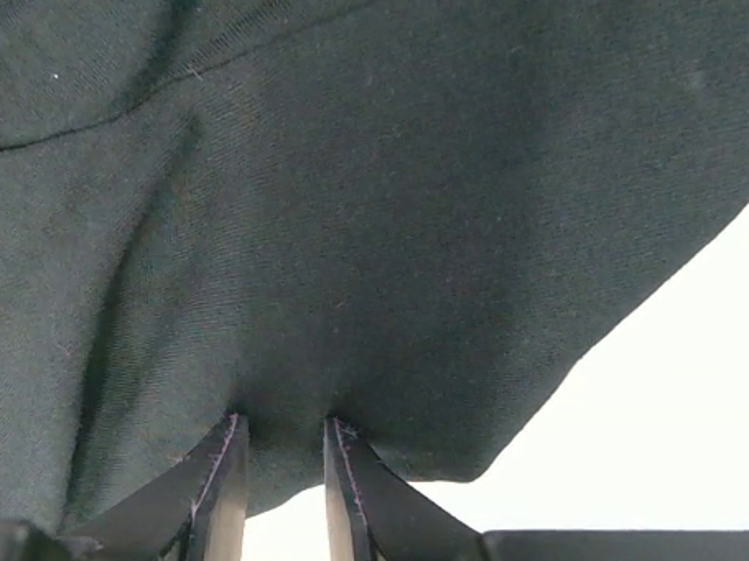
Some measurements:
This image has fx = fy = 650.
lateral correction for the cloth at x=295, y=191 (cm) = right 0.3
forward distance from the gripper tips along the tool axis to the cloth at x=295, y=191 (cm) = 1.0
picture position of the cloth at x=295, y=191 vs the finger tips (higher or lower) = higher
